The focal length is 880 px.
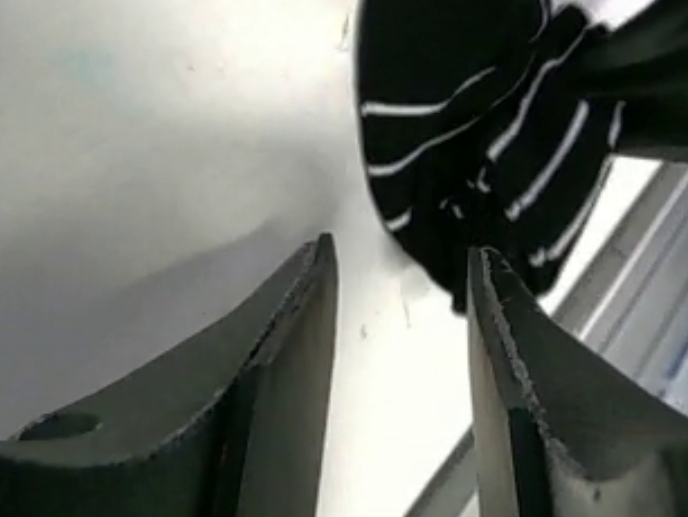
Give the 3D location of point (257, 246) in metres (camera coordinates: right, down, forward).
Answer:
(-0.015, -0.003, 0.163)

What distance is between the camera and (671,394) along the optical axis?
327mm

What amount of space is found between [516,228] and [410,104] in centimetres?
3.5

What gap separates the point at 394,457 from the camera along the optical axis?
0.205 m

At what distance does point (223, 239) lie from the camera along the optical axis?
15.7 centimetres

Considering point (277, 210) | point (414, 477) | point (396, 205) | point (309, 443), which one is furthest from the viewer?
point (414, 477)

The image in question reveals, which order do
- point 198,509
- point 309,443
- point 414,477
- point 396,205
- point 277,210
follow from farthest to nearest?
point 414,477, point 396,205, point 277,210, point 309,443, point 198,509

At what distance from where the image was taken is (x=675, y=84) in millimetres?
177

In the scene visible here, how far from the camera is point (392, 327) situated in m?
0.198

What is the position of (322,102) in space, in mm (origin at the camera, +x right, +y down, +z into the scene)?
(-4, -31, 170)

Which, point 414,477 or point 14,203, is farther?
point 414,477

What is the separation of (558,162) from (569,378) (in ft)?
0.367

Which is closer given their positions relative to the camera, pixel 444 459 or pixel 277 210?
pixel 277 210

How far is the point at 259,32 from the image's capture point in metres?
0.155

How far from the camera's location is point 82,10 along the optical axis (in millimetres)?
129

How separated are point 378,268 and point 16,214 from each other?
0.084m

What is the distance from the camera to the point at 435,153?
0.191m

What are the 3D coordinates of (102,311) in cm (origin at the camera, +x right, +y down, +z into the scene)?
(-3.6, 0.8, 14.0)

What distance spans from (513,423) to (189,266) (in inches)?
3.36

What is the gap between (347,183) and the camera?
179mm

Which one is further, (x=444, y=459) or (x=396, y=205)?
(x=444, y=459)

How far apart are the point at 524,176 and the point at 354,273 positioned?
4.2 centimetres

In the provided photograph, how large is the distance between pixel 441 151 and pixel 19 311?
0.315 feet
